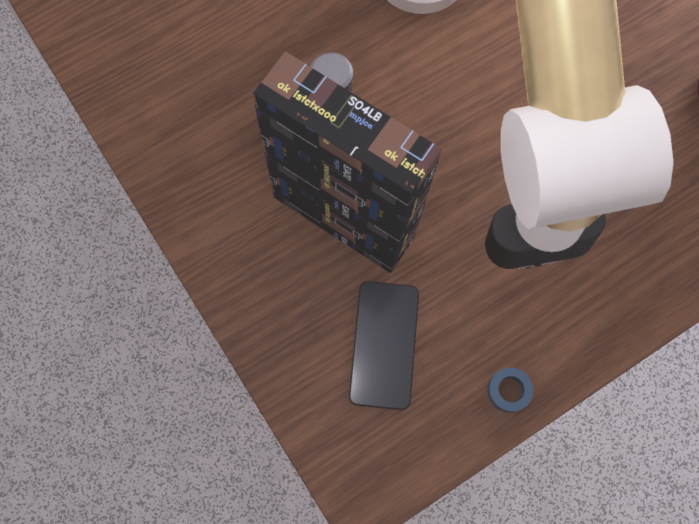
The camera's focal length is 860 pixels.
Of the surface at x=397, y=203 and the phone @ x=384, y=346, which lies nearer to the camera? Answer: the surface at x=397, y=203
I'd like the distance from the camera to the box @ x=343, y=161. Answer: Maybe 85.0 cm.
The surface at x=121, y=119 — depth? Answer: About 116.1 cm from the camera.
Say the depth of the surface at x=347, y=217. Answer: It's roughly 100.9 cm from the lens.
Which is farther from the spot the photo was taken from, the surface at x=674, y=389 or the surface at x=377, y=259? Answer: The surface at x=674, y=389 is farther.
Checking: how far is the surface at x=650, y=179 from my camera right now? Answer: Its depth is about 68.9 cm.
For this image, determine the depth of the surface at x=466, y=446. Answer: That's 105.7 cm.
